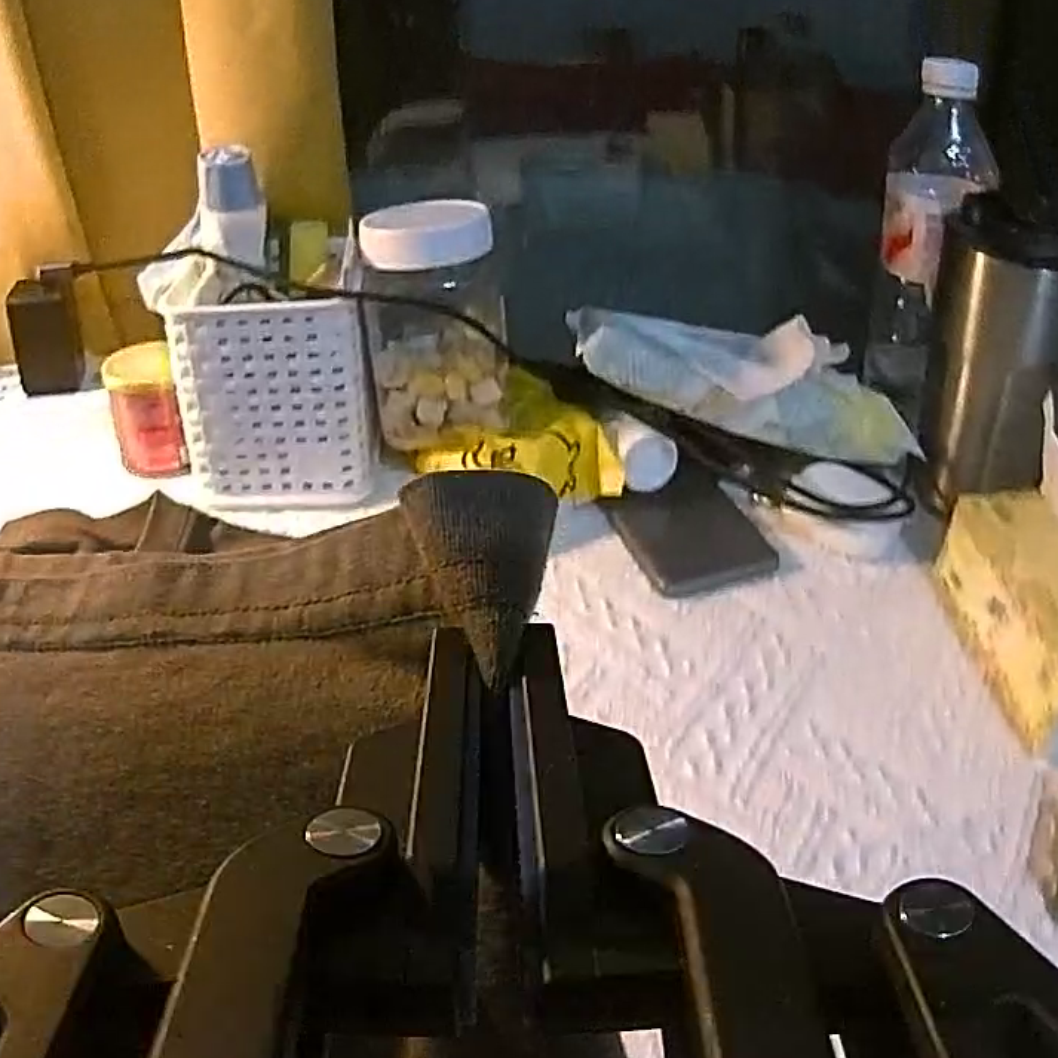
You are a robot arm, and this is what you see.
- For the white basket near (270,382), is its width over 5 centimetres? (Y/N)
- Y
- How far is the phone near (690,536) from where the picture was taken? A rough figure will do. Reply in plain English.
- From where the picture was taken, the phone near (690,536) is about 43 centimetres away.
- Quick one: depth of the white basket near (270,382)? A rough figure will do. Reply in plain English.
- Seen from the camera, the white basket near (270,382) lies at a depth of 43 centimetres.
